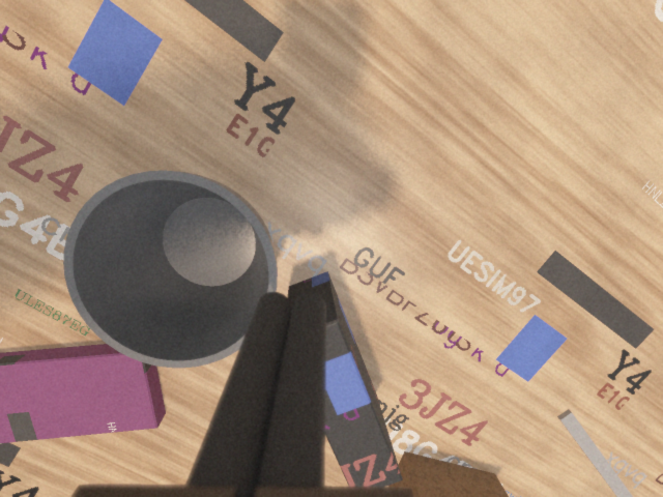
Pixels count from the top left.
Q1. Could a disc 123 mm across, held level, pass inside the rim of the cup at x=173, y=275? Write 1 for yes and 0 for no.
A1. 0

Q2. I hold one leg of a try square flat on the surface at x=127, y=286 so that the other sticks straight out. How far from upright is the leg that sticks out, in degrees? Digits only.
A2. 77

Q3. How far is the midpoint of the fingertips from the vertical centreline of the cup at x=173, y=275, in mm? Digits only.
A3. 46

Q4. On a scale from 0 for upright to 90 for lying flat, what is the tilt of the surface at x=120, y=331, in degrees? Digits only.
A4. 4

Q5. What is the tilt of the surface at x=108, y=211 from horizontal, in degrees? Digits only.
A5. 83

